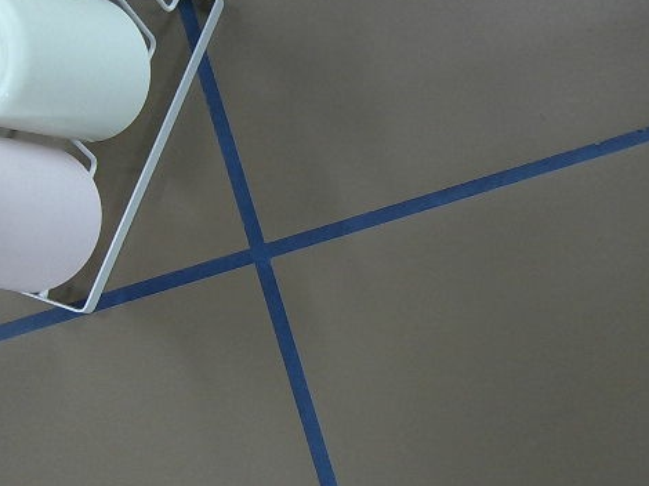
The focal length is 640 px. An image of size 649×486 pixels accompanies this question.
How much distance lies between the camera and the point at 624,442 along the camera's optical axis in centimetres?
39.1

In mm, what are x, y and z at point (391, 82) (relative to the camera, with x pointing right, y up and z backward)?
(45, 107, -428)

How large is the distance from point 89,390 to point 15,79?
0.208 metres

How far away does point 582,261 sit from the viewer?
408 millimetres

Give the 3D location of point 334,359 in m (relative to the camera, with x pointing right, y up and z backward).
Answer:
(0.007, -0.073, -0.402)

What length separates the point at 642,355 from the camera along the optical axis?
1.308 feet

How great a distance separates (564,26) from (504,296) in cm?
18.9

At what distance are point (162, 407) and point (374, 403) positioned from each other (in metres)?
0.131

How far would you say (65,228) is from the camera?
0.992ft

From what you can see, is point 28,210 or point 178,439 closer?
point 28,210

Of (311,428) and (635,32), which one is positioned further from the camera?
(635,32)

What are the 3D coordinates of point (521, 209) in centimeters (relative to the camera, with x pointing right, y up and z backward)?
(12.8, 2.2, -41.4)

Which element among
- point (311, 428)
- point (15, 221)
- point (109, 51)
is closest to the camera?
point (15, 221)

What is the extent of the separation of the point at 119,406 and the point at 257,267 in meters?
0.120

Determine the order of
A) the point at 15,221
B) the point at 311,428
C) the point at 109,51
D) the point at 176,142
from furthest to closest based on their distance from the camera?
the point at 176,142, the point at 311,428, the point at 109,51, the point at 15,221

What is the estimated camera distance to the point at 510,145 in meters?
0.420

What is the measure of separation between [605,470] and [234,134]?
317mm

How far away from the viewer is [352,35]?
1.421 feet

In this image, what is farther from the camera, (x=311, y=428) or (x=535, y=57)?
(x=535, y=57)

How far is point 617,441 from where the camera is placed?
391mm

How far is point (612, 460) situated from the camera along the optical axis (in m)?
0.390

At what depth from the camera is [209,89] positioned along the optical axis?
0.429m

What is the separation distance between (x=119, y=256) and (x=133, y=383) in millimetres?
80
